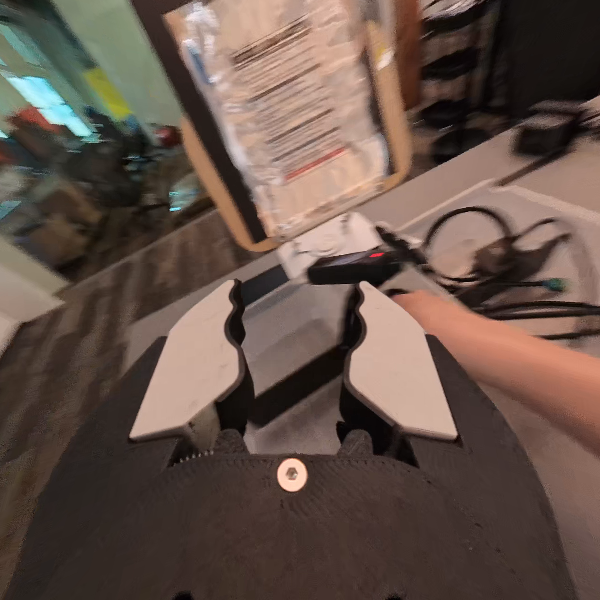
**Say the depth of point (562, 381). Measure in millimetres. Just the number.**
154

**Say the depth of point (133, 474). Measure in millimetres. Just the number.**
54

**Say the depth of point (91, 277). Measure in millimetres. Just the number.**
2772

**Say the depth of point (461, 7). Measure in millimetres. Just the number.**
1613

